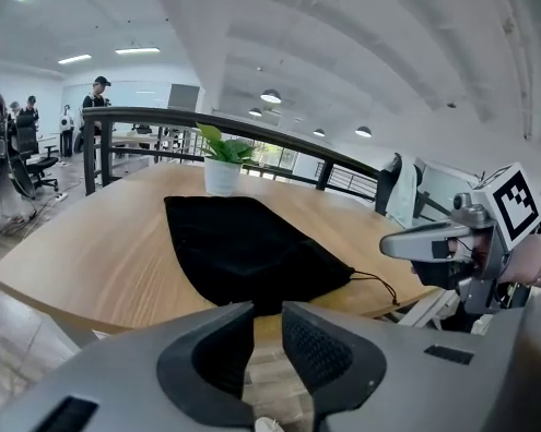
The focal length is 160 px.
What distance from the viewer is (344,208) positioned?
2.356 feet

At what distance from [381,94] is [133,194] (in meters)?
5.664

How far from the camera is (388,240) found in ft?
0.559

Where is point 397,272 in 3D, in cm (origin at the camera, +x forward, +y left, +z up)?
(30.6, -28.5, -12.3)

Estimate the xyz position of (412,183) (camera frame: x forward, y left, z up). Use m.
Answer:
(0.892, -0.936, 0.223)

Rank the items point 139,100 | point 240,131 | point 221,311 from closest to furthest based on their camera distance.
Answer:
point 221,311 → point 240,131 → point 139,100

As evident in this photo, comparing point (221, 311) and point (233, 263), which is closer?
point (221, 311)

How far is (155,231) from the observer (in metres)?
0.230

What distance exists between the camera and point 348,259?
30.8cm

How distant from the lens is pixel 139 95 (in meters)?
3.229

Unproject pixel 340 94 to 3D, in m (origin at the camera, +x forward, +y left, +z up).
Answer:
(4.046, -2.037, 3.585)

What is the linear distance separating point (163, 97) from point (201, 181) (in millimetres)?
5152

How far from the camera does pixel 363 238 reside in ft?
1.444

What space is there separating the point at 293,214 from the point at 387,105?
5.781 meters

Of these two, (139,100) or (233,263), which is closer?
(233,263)

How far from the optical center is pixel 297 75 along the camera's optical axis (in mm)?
3711

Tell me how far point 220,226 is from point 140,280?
157mm

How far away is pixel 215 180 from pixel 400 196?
108.5cm

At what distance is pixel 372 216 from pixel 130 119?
1367 millimetres

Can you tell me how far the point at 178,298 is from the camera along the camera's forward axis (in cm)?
14.4

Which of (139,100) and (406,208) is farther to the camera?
(139,100)

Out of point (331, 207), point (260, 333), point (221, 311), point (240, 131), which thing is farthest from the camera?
point (240, 131)

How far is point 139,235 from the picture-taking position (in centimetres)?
21.1
